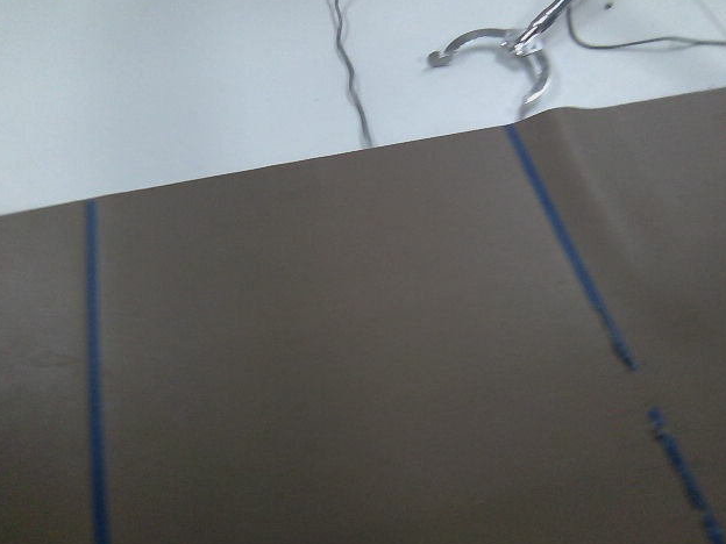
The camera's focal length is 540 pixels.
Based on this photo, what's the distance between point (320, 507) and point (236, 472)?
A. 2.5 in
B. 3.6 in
A.

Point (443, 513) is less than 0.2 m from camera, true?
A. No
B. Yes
A.

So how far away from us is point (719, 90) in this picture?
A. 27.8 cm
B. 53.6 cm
B.

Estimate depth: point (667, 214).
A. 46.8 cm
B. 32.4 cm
A.

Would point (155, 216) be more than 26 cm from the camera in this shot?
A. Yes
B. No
A.

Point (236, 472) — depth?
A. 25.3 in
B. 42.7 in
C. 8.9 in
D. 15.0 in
D.

